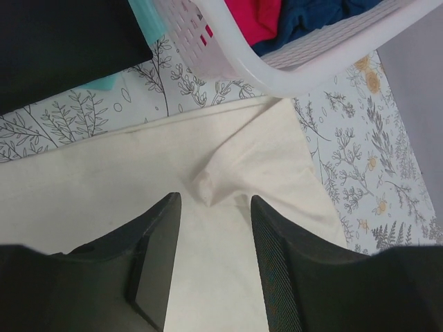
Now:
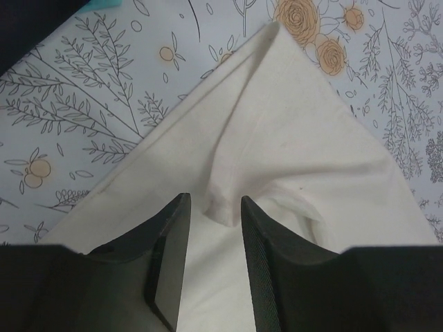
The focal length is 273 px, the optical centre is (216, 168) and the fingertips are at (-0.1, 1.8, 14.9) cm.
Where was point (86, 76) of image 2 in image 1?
[63, 135]
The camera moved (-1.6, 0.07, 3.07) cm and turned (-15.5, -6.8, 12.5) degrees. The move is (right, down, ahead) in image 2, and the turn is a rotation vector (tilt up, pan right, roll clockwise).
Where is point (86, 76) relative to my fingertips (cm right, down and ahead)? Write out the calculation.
Match in image 1: (63, 135)
Lens distortion: small
Without the rotation = (63, 135) rotated by (15.5, 6.8, -12.5) degrees = (85, 92)
Shift in y = 92 - 76 = 16 px
Pixels from centre = 92 - 168 = -76 px
Depth = (focal length * move down - pixels from centre * move ahead) / shift = (273 * 0.07 - (-76) * 3.07) / 16 = (19.11 - (-233.32)) / 16 = 252.43 / 16 = 15.8 cm
Right of the camera = (x - centre x) * depth / focal length = (86 - 216) * 15.8 / 273 = -7.5 cm
Down from the camera = (y - centre y) * depth / focal length = (76 - 168) * 15.8 / 273 = -5.3 cm
Offset = (right, down, depth) - fingertips = (-7.5, -5.3, 15.8) - (-0.1, 1.8, 14.9) = (-7.4, -7.1, 0.9) cm
Between the fingers? no
